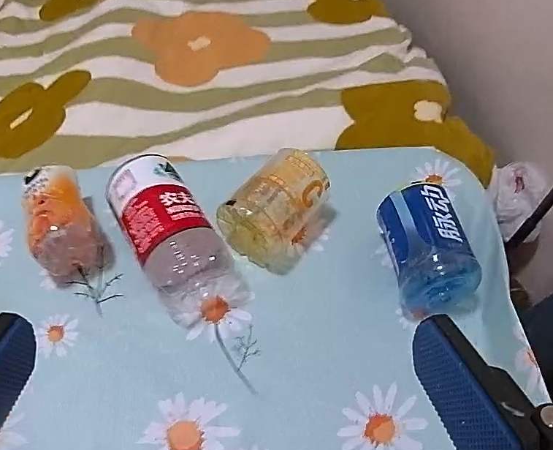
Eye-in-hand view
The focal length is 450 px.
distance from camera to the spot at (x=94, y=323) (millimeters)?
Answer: 328 mm
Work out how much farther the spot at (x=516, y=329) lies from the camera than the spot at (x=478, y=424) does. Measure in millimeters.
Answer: 201 mm
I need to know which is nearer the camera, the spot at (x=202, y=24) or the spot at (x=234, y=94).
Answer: the spot at (x=234, y=94)
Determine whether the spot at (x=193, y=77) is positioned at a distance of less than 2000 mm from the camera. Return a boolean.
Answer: true
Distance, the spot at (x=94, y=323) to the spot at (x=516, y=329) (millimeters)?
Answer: 318 mm
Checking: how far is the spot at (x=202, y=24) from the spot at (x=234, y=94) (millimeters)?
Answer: 273 mm
